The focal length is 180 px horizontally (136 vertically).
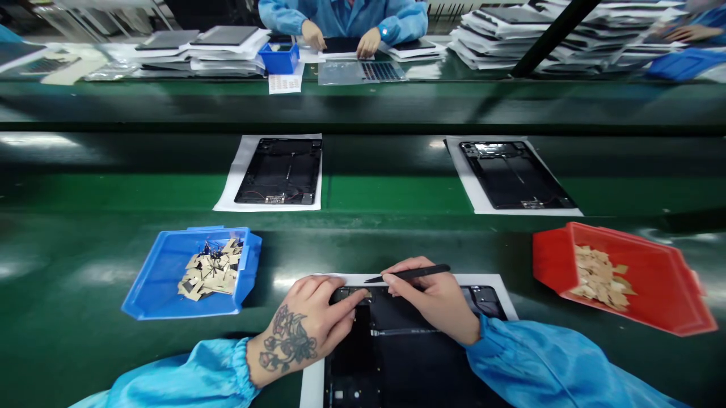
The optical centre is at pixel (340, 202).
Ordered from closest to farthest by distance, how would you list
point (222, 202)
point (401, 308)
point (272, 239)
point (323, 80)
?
1. point (401, 308)
2. point (272, 239)
3. point (222, 202)
4. point (323, 80)

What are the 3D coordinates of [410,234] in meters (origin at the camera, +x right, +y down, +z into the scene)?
(0.122, 0.074, 0.312)

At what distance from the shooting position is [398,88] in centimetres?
77.4

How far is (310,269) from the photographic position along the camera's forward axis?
11.16 inches

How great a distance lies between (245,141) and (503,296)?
2.100ft

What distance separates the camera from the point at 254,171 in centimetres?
40.7

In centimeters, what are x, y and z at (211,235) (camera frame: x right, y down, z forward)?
(-22.2, 7.6, 30.9)

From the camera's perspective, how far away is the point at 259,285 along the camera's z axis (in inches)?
10.63

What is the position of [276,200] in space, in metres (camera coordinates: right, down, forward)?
(-0.128, -0.006, 0.359)

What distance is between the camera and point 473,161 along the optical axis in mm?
413

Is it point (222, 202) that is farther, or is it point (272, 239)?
point (222, 202)

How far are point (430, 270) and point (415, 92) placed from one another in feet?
3.131

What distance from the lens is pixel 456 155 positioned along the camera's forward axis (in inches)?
16.61

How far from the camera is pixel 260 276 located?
27.8 cm

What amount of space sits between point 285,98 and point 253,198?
0.655 meters

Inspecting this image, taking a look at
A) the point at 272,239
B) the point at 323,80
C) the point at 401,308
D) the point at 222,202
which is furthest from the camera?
the point at 323,80

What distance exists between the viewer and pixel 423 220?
329 millimetres

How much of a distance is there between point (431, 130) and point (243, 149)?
1299 millimetres

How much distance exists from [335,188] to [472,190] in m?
0.285

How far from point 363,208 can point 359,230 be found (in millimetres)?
62

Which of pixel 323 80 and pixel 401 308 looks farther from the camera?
pixel 323 80

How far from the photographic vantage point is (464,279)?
27.1 centimetres

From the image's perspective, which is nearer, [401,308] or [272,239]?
[401,308]
